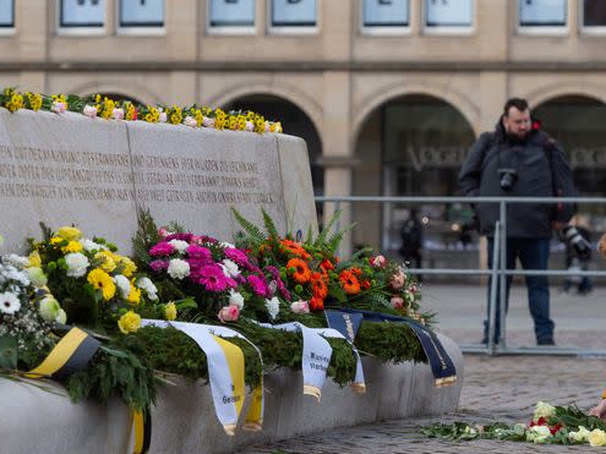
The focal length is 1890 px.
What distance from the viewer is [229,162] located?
1025cm

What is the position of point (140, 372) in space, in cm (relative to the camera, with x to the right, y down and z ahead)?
(-61, 55, 713)

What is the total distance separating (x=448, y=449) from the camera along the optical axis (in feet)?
28.6

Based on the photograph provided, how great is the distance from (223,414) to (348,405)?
6.47ft

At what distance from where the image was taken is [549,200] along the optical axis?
1555 centimetres

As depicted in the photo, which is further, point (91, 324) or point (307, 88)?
point (307, 88)

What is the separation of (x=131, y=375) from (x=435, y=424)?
124 inches

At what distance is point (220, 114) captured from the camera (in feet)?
34.0

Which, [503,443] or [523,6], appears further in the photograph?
[523,6]

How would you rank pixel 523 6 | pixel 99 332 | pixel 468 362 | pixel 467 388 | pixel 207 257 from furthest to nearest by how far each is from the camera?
1. pixel 523 6
2. pixel 468 362
3. pixel 467 388
4. pixel 207 257
5. pixel 99 332

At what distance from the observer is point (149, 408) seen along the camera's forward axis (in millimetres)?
7225

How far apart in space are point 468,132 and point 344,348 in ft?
107

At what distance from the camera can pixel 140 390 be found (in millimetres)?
7061

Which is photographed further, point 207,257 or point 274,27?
point 274,27

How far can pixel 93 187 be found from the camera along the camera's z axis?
28.8ft

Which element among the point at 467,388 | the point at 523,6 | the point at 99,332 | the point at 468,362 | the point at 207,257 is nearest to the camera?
the point at 99,332

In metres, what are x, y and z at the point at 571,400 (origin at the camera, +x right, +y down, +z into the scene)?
(1.64, 1.06, 11.52)

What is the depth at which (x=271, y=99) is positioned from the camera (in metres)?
41.3

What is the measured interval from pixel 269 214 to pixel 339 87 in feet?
94.0

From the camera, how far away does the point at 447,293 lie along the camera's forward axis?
98.2 ft

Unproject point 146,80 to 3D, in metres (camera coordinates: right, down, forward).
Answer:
(-3.28, -3.07, 39.64)

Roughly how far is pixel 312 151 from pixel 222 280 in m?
32.5

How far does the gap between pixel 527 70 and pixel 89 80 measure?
916cm
